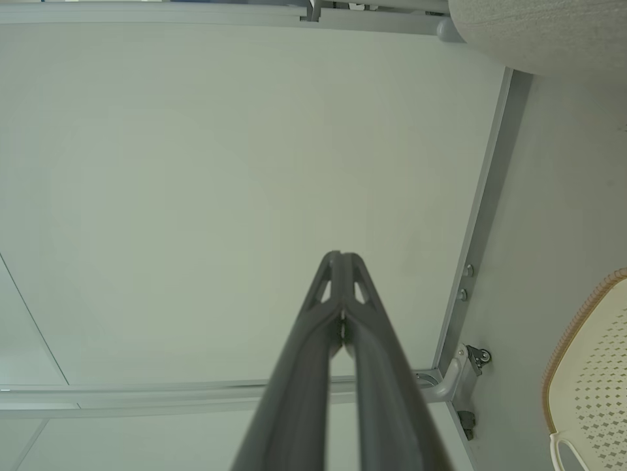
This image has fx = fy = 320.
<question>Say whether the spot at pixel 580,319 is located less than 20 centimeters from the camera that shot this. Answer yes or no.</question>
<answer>No.</answer>
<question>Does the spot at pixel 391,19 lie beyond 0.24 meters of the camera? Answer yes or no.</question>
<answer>Yes.</answer>
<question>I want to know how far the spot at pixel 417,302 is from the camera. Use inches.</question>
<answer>35</answer>
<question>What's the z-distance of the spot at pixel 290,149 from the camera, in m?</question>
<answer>0.69</answer>
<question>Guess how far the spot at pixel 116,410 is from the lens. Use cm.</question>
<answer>89</answer>
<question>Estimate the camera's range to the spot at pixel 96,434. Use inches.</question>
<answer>33</answer>
